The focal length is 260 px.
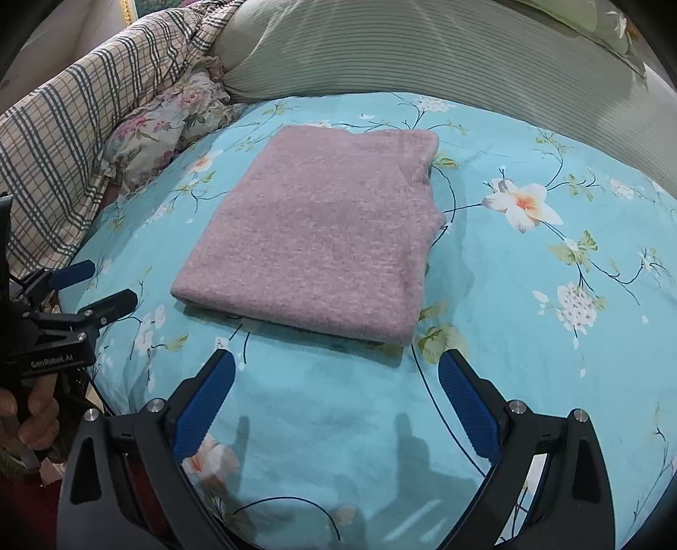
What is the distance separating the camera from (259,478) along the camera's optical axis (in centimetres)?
13.9

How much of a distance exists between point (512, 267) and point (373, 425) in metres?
0.19

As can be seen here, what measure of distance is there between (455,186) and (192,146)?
0.62 meters

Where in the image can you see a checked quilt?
[72,127]

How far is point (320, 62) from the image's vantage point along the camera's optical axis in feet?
1.43

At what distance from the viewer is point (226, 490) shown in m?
0.13

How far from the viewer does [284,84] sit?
19.97 inches

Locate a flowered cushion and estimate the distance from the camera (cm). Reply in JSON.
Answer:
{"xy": [169, 127], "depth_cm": 46.3}

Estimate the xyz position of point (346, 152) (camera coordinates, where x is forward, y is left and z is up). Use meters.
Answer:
(0.306, -0.010, 0.165)

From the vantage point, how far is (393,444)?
0.485 feet

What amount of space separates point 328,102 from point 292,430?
22.82 inches

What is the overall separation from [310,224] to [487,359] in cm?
19.0

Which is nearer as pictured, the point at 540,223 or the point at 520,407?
the point at 520,407

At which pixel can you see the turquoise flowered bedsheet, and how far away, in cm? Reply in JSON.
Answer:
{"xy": [529, 296], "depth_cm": 18.8}

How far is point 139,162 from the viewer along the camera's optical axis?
44.7cm

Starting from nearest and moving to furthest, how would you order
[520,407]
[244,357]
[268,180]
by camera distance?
[520,407], [244,357], [268,180]

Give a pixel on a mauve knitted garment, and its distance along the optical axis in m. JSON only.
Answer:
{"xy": [322, 237], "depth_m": 0.228}

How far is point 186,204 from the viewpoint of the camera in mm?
349

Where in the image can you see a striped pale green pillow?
(423, 51)

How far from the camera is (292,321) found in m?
0.19

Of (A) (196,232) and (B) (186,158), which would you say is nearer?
(A) (196,232)

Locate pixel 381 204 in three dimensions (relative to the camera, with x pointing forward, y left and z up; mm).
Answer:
(240, -41, 73)
